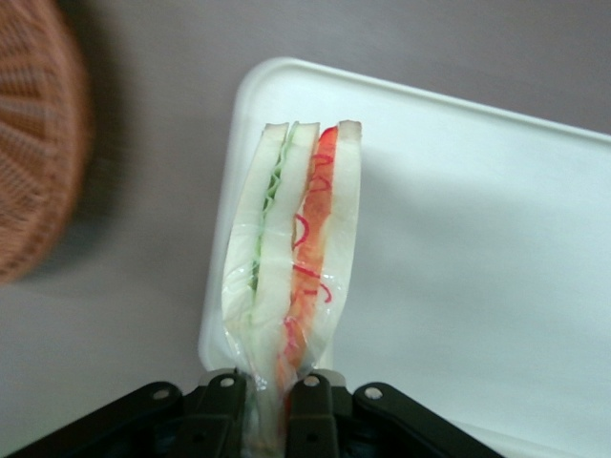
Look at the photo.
Input: Which of these two is further from the camera: the spot at column 110, row 299, the sandwich at pixel column 291, row 258?
a) the sandwich at pixel column 291, row 258
b) the spot at column 110, row 299
Output: b) the spot at column 110, row 299
Input: Is it the case that the spot at column 305, row 214 lies farther from the camera than the spot at column 504, row 373?
a) No
b) Yes
Output: a) No
Input: If I drew a straight line from the sandwich at pixel column 291, row 258 to the spot at column 305, row 214, how long would it be, in cm?
Output: 1.8 cm
Input: Camera-to-spot at column 534, row 51 range?
a) 7.0 cm
b) 12.5 cm
c) 22.4 cm
d) 40.1 cm
Output: c) 22.4 cm
Input: How much is the distance from the spot at column 534, row 51 to the spot at column 463, row 265?
a) 5.9 cm
b) 9.2 cm
c) 22.7 cm
d) 14.4 cm
Output: d) 14.4 cm
Input: Now determine: the spot at column 263, row 339 or the spot at column 82, row 333, which is farther from the camera?
a) the spot at column 82, row 333
b) the spot at column 263, row 339
Output: a) the spot at column 82, row 333
Input: So how far away from us is the spot at column 463, row 265 in this picture?
a) 27.0 cm
b) 13.4 cm
Output: a) 27.0 cm
Input: Straight-line distance, the spot at column 110, row 299 to the spot at column 263, row 339?
a) 12.7 cm
b) 25.4 cm
Output: b) 25.4 cm
